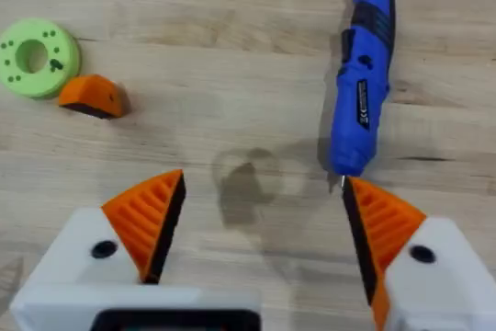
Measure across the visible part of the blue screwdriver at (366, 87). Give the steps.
True span ≈ 5.1 cm
Edge pixels: (337, 84), (388, 90)
Span in pixels = √((388 − 337)² + (90 − 84)²) = 51 px
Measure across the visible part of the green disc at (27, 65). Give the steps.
True span ≈ 8.8 cm
Edge pixels: (7, 86), (63, 30)
Span in pixels = √((63 − 7)² + (86 − 30)²) = 79 px
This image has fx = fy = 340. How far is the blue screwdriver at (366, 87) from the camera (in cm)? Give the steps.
Depth = focal length × true span ÷ span in pixels = 340 × 5.1 ÷ 51 = 34.0 cm
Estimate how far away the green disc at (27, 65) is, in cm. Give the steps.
Depth = focal length × true span ÷ span in pixels = 340 × 8.8 ÷ 79 = 37.9 cm
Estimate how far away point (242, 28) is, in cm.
38.1
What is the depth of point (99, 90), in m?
0.335
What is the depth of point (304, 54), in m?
0.378
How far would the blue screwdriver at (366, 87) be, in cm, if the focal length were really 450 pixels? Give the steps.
Depth = focal length × true span ÷ span in pixels = 450 × 5.1 ÷ 51 = 45.0 cm
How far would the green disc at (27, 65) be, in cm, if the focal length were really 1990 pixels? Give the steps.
Depth = focal length × true span ÷ span in pixels = 1990 × 8.8 ÷ 79 = 221.7 cm
